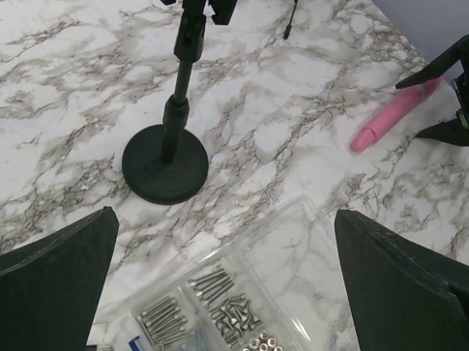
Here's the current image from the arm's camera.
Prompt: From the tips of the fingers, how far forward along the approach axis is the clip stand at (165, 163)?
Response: 23.3 cm

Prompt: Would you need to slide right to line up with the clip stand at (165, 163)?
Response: No

